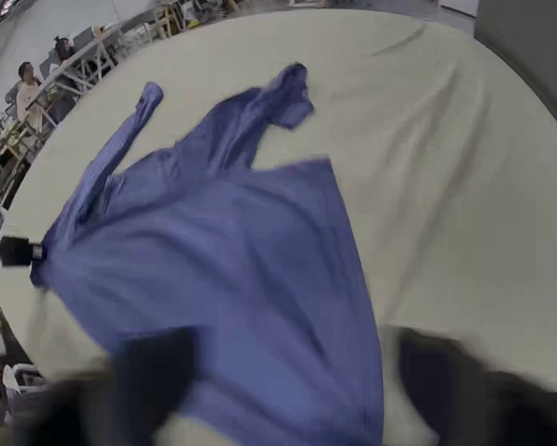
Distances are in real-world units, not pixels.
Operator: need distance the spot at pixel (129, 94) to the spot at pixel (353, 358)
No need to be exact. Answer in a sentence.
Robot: The segment joining the spot at pixel (129, 94) and the spot at pixel (353, 358) has a length of 83 cm.
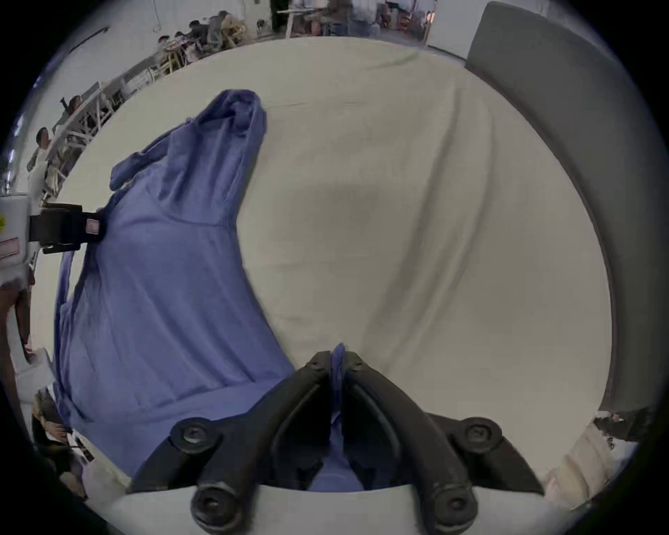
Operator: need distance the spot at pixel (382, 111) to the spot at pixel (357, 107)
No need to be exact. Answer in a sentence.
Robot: The segment joining the spot at pixel (382, 111) and the spot at pixel (357, 107) has a length of 3 cm.
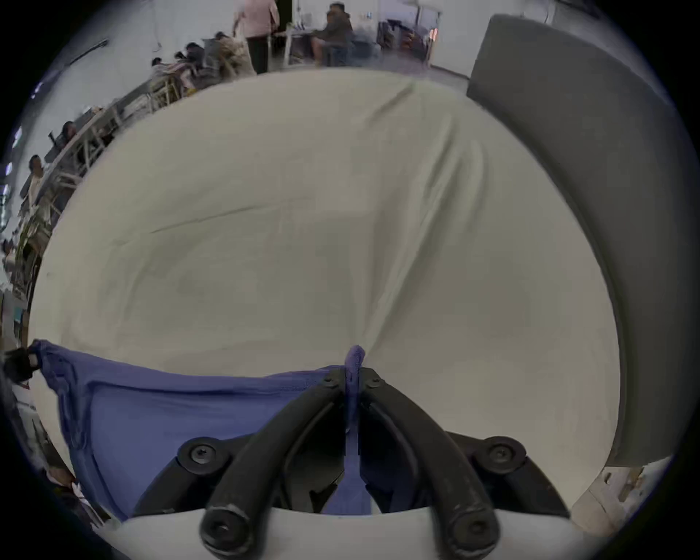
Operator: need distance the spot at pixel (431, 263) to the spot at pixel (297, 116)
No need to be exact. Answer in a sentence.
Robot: The segment joining the spot at pixel (431, 263) and the spot at pixel (297, 116) has a length of 37 cm.
